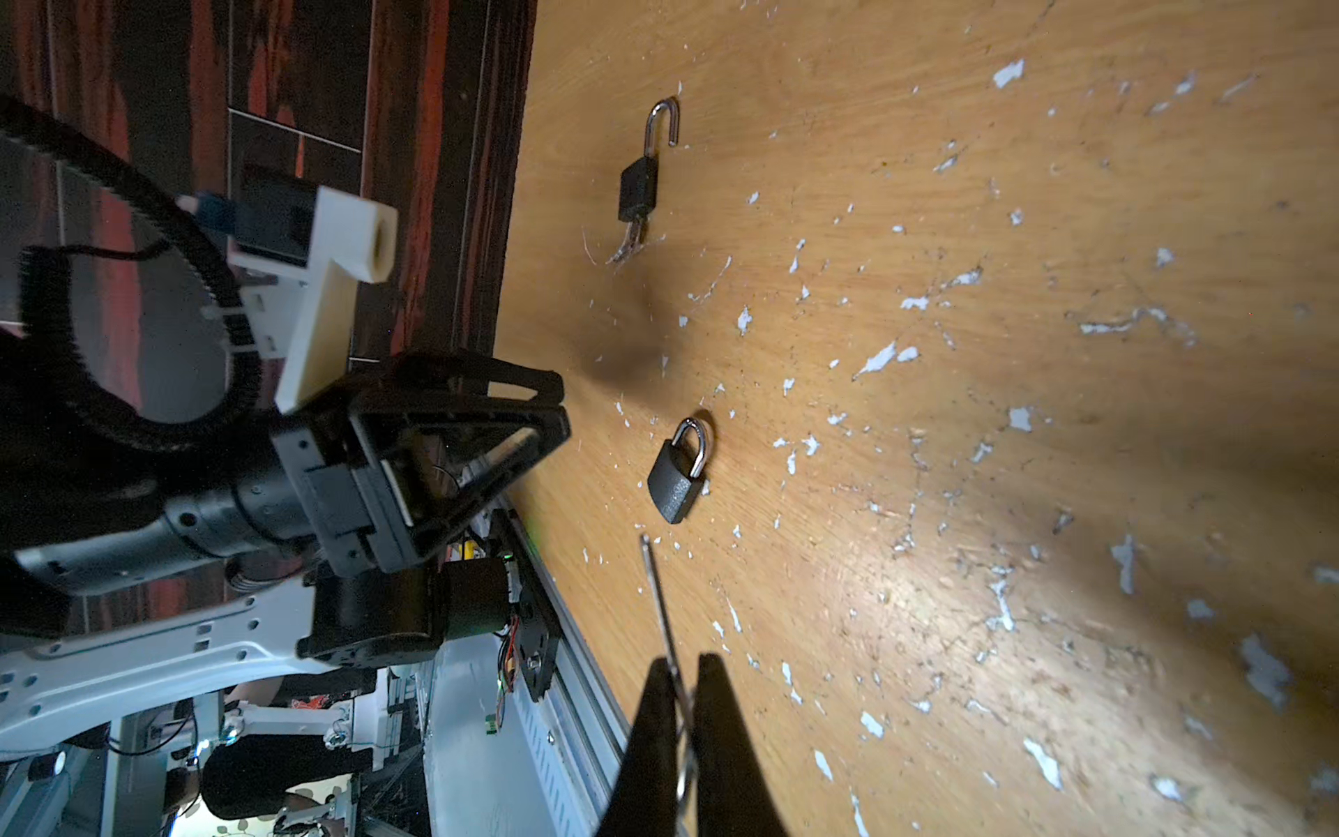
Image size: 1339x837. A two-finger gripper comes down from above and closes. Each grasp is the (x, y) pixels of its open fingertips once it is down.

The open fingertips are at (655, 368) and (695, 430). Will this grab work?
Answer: No

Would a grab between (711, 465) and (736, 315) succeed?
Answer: No

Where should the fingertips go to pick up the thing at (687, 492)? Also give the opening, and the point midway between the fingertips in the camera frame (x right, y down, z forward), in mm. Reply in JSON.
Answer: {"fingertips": [[665, 431], [711, 504]], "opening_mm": 53, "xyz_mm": [1, 25, 244]}

